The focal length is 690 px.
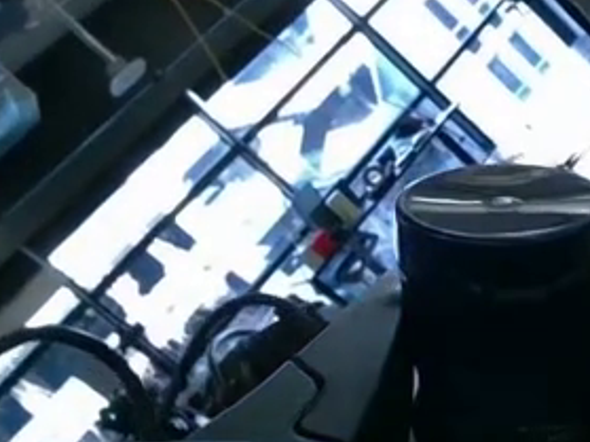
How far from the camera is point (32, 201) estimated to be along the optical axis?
4.356 metres

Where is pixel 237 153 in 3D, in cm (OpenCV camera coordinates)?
(-31.7, -41.2, 431.3)

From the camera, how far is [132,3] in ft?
14.149

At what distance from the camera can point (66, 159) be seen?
4.330 m

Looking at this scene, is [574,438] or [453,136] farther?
[453,136]

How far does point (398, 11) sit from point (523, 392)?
4.337 meters

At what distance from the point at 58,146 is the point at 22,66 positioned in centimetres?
48.0

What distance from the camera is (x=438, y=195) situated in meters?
0.093

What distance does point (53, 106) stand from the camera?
4.329 meters

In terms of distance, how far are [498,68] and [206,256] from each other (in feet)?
6.896

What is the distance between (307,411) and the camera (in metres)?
0.066

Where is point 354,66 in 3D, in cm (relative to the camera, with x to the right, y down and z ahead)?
(37.3, -94.6, 421.3)

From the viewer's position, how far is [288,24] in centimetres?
426.2

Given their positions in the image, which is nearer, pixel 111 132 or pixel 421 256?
pixel 421 256

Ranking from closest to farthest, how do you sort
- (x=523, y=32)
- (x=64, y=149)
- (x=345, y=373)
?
(x=345, y=373), (x=523, y=32), (x=64, y=149)

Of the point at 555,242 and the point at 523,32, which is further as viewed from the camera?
the point at 523,32

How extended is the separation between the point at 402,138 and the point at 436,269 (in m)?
4.166

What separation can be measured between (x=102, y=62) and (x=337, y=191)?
155.1cm

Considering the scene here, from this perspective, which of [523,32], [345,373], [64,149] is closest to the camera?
[345,373]

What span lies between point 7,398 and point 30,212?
1036 mm

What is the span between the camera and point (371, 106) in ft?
13.801

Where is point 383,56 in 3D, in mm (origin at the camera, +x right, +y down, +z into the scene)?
(552, -1013, 4185)

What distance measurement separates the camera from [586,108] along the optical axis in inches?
155.07
